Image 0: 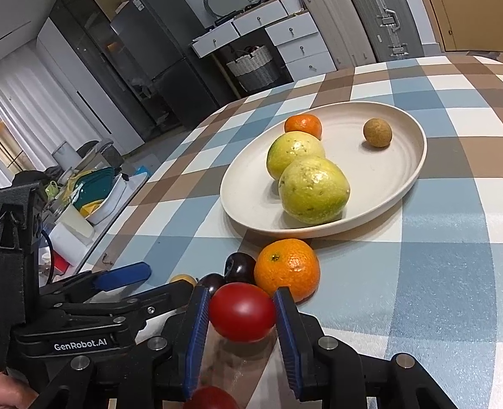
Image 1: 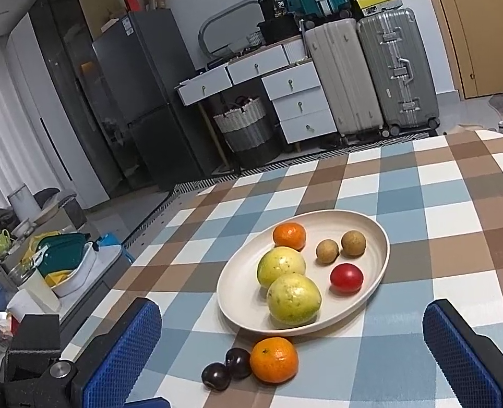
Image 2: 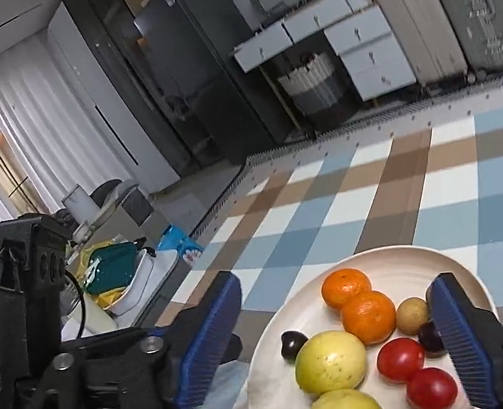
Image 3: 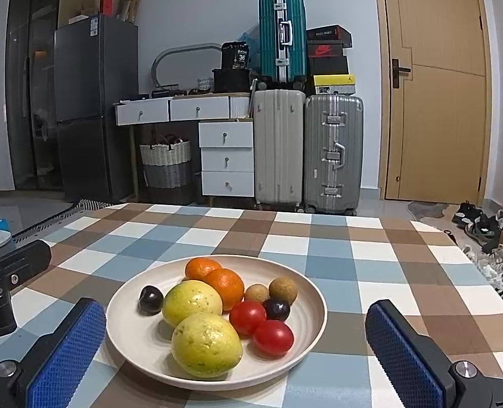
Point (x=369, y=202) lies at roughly 2.523 m from the camera.
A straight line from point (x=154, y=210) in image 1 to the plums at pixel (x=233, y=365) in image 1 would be 2.691 m long.
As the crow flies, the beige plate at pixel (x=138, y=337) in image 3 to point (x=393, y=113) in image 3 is 2.741 m.
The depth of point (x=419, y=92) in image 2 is 1.797 m.
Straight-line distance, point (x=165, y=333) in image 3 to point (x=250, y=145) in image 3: 1.953 m.
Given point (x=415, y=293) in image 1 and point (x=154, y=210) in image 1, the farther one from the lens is point (x=154, y=210) in image 1.
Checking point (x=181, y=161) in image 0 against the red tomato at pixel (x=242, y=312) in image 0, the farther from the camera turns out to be point (x=181, y=161) in image 0.
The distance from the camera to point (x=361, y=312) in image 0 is 0.140 m.
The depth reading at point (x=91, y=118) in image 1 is 3.464 m.
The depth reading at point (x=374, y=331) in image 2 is 0.230 m.
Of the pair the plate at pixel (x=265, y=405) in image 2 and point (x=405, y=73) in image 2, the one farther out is point (x=405, y=73) in image 2.
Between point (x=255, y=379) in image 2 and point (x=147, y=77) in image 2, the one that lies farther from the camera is point (x=147, y=77) in image 2.
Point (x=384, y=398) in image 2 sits 0.202 m from the camera.
